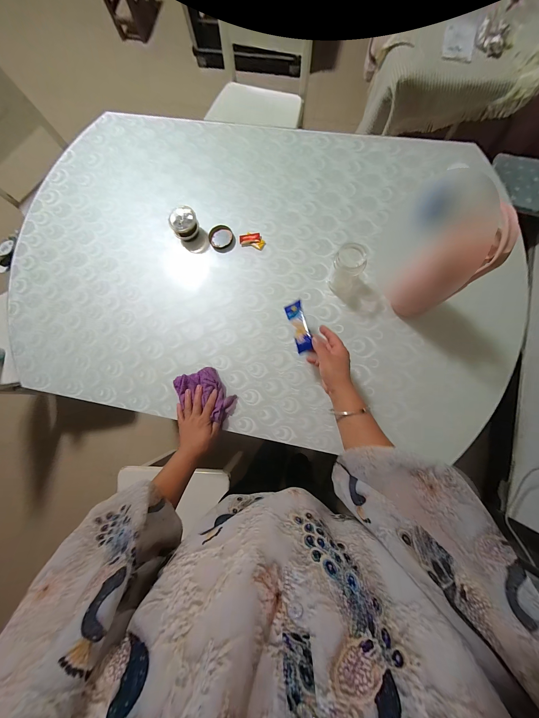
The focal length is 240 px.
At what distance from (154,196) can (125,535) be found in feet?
2.658

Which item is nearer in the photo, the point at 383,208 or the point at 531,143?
the point at 383,208

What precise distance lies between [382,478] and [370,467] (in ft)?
0.066

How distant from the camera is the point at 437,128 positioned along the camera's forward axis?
1120 mm

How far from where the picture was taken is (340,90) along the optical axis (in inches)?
74.92

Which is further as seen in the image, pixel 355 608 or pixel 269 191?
pixel 269 191

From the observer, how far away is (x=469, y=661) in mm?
160

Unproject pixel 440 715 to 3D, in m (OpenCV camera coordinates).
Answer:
(0.100, 0.209, 0.136)

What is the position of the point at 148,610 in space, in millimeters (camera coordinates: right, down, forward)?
(-101, 210, 193)

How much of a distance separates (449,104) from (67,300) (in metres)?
1.638

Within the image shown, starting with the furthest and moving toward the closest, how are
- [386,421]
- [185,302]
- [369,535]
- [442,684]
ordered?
1. [185,302]
2. [386,421]
3. [369,535]
4. [442,684]

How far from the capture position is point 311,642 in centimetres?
17.4

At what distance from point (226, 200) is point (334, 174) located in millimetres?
298

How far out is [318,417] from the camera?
1.854 ft

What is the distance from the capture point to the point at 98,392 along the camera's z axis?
0.620 m

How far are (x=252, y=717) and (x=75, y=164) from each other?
114.8 centimetres

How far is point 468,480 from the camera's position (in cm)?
113.1

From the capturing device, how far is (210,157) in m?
0.705

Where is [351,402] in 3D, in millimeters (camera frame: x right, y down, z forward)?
(138, 75, 405)

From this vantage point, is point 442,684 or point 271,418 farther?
point 271,418

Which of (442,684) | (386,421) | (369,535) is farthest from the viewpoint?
(386,421)

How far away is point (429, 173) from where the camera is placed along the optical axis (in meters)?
0.637

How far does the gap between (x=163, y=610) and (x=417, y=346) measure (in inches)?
24.60
